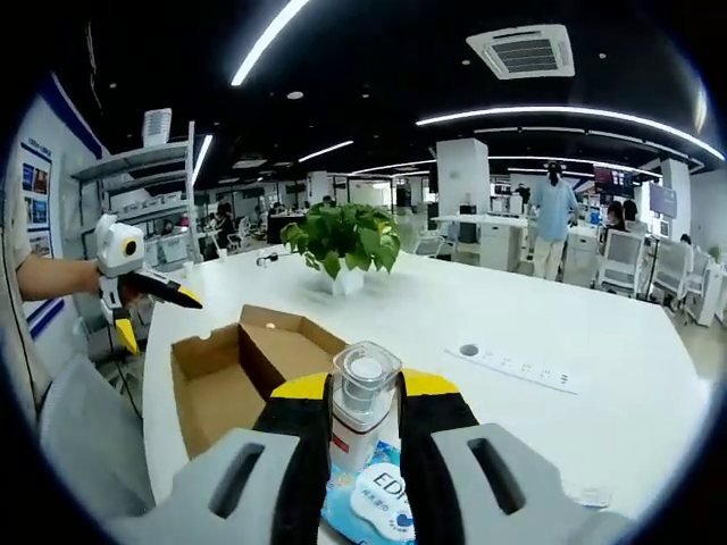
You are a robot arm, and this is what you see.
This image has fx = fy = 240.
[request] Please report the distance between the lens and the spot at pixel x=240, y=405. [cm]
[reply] Depth: 30.5 cm.
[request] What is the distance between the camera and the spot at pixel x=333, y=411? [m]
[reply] About 0.104 m.
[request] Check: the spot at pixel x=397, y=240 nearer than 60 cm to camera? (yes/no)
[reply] No.
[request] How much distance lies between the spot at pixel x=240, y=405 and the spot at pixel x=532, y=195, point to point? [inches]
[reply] I'd say 113.1 in.
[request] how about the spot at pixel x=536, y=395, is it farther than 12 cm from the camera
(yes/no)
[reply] Yes.
